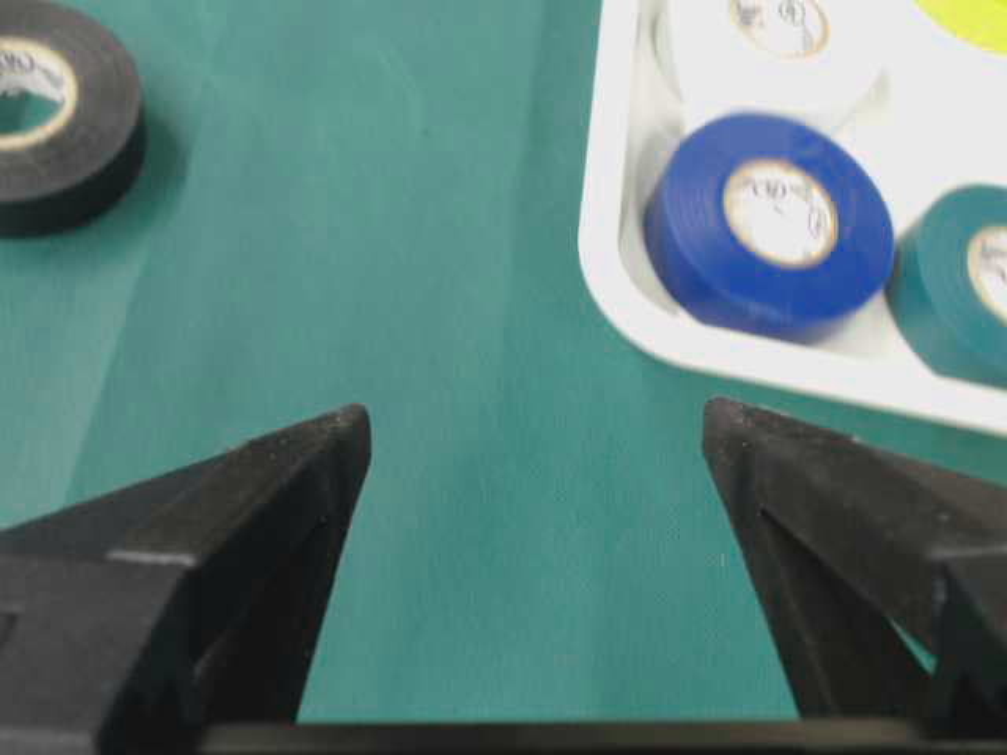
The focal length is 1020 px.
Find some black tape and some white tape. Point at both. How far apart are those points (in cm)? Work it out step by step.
Black tape: pixel (60, 180), depth: about 27.3 cm
White tape: pixel (798, 58), depth: about 34.2 cm
Offset across the image: about 22.4 cm
Depth offset = 34.2 - 27.3 = 6.9 cm
Total distance = sqrt(offset across the image^2 + depth offset^2) = sqrt(22.4^2 + 6.9^2) = 23.4 cm
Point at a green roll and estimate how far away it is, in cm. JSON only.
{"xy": [949, 282], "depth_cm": 31.6}
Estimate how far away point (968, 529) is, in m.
0.09
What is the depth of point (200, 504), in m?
0.10
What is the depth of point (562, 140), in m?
0.34
